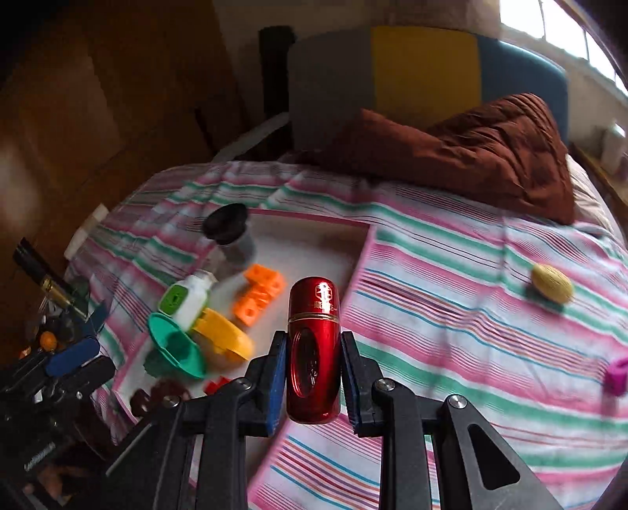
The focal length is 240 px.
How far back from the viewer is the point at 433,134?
461 millimetres

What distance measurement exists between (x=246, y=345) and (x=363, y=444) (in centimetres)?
13.1

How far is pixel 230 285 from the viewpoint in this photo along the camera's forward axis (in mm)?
274

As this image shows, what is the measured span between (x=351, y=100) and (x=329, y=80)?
0.404ft

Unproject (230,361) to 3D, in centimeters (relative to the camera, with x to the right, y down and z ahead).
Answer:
(-7.8, 8.3, 21.2)

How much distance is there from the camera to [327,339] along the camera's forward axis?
0.105 metres

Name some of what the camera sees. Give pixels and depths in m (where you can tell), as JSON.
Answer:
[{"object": "brown quilt", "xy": [471, 153], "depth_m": 0.265}, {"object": "magenta cup", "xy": [616, 375]}, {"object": "yellow oval soap", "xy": [552, 283]}, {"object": "red canister", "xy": [314, 345], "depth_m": 0.104}, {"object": "striped bed", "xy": [451, 334], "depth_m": 0.191}]

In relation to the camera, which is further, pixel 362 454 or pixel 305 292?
pixel 362 454

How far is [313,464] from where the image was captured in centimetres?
14.3

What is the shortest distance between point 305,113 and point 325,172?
0.661 meters

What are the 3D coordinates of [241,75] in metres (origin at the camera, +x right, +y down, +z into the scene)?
(-0.420, -1.182, 1.020)

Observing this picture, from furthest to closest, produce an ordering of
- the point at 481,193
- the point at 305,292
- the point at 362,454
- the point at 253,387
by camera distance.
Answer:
1. the point at 481,193
2. the point at 362,454
3. the point at 305,292
4. the point at 253,387

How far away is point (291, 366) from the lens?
0.335ft

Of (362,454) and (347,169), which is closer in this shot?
(362,454)

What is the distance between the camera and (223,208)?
264 millimetres

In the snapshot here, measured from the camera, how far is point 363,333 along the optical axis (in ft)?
0.692

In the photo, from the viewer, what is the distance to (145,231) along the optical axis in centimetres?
43.8

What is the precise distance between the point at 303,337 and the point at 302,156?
1.423ft
